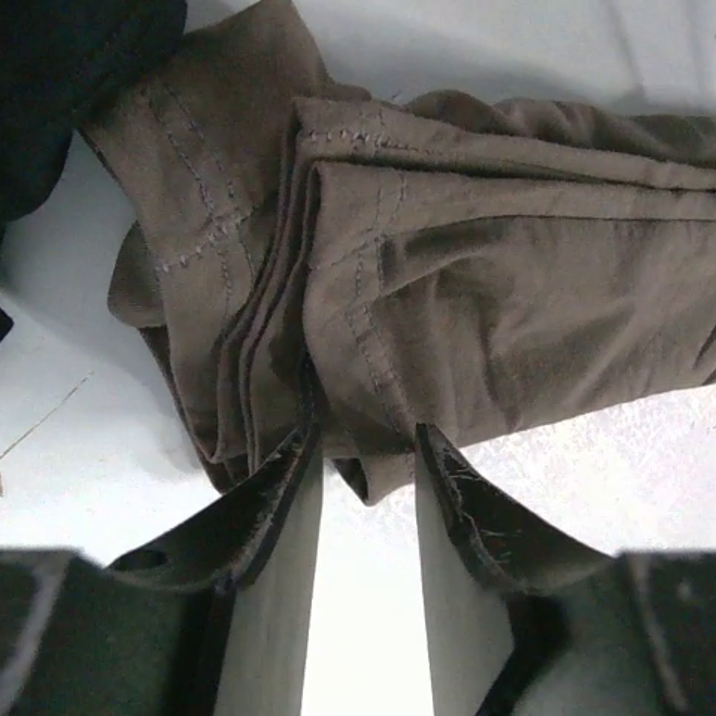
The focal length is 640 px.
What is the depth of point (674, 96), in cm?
19.1
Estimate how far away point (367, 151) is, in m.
0.116
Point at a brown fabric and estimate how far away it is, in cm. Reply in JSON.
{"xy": [515, 257], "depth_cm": 14.7}
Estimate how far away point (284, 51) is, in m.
0.115
